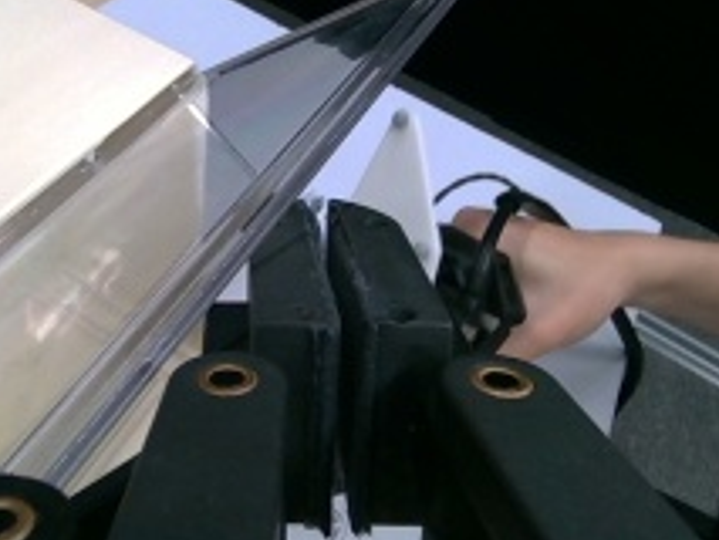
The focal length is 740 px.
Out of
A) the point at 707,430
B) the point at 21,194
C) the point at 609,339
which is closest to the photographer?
the point at 21,194

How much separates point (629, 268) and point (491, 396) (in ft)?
1.127

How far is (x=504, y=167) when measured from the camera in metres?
0.639

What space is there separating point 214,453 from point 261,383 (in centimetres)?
1.1

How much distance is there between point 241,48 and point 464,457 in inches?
24.42

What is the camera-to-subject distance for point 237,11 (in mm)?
671

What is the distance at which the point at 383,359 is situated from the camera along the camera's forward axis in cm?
8.4

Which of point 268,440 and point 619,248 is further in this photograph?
point 619,248

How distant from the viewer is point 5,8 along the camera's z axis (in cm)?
18.2

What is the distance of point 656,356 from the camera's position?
1535 mm

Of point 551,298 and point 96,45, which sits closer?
point 96,45

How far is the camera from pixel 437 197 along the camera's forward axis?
1.913 feet

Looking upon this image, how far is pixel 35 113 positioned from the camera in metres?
0.163

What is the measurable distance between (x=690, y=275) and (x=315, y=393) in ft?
1.203

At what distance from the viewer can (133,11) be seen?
0.624m

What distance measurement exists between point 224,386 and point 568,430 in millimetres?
32

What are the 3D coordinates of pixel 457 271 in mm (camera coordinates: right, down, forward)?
(42, 0, 333)

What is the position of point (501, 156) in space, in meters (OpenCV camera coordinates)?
(0.119, -0.098, 0.647)

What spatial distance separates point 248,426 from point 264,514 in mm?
11

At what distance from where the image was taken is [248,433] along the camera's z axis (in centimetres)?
6.5

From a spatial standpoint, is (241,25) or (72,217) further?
(241,25)

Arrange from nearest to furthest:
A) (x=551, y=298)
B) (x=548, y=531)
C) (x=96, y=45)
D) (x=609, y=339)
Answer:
1. (x=548, y=531)
2. (x=96, y=45)
3. (x=551, y=298)
4. (x=609, y=339)

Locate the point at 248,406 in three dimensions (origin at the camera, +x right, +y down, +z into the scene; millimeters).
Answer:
(-10, 13, 68)
